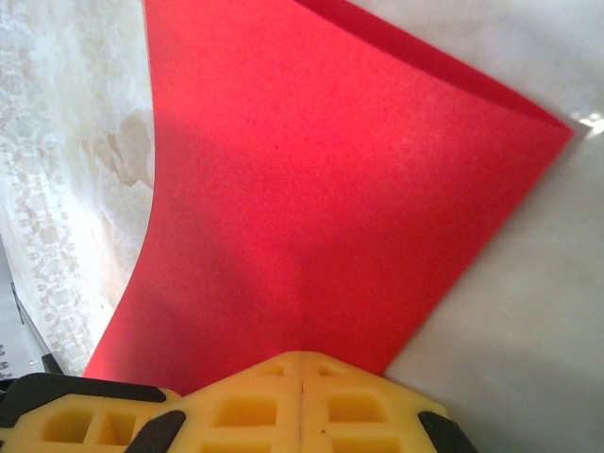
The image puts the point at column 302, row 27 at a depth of seven centimetres.
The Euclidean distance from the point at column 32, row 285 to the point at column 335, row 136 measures forty-six centimetres.
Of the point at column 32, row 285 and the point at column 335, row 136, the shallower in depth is the point at column 335, row 136.
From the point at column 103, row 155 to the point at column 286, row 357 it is thirteen centimetres.
